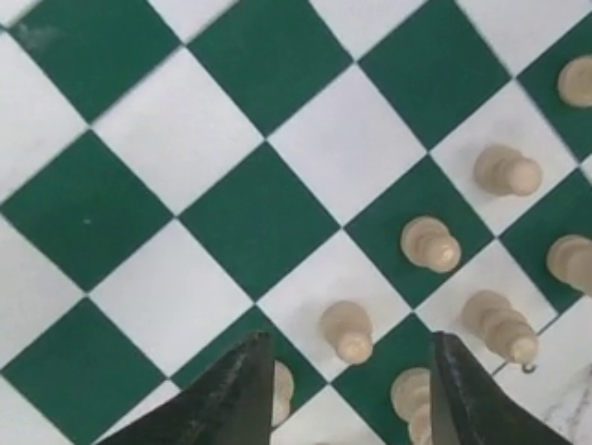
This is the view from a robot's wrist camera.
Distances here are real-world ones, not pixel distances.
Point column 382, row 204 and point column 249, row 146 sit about 4.6 centimeters from each other.
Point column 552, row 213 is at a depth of 26.2 centimeters.
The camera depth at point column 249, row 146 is 25.3 centimeters.
